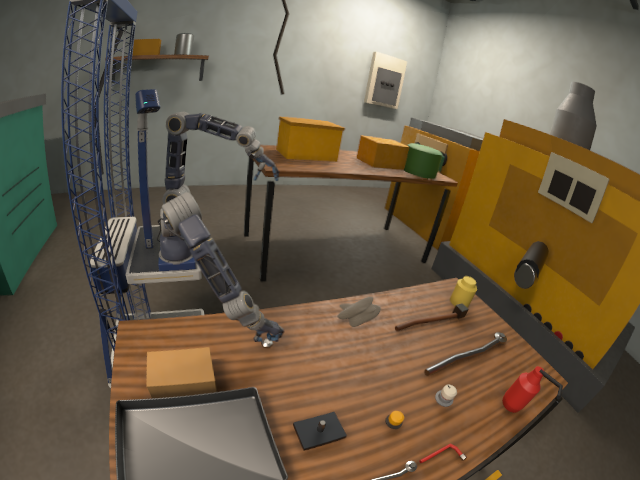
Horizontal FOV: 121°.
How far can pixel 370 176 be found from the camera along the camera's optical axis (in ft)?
8.090

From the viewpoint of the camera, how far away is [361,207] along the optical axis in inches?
181.14

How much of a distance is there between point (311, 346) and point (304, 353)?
0.044 m

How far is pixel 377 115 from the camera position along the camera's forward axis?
16.268ft

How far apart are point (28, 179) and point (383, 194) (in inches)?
208.34

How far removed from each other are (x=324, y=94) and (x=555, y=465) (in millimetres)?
5225

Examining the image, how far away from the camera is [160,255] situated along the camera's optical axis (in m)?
1.167

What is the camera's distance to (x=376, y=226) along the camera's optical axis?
13.298ft

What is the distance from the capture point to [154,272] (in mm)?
1125

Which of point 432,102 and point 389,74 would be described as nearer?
point 389,74

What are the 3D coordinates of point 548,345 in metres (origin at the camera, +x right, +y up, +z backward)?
(1.885, -0.871, -1.905)

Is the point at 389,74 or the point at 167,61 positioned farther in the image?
the point at 389,74

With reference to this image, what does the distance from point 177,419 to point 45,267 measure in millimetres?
2645

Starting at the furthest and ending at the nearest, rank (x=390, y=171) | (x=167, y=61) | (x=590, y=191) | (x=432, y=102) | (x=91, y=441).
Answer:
(x=432, y=102)
(x=167, y=61)
(x=390, y=171)
(x=590, y=191)
(x=91, y=441)

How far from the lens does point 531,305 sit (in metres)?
2.135

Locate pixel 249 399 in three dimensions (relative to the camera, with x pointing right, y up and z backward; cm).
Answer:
(-21.0, -47.5, -80.3)

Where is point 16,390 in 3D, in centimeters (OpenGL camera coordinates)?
(-190.5, -94.4, -104.2)

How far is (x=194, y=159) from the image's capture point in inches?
164.71

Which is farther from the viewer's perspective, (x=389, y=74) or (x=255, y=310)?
(x=389, y=74)

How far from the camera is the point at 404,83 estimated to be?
4814 millimetres

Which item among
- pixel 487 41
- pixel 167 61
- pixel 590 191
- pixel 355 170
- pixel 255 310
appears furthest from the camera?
pixel 487 41

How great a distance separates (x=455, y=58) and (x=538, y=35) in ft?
5.770

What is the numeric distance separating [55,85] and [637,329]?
8180mm
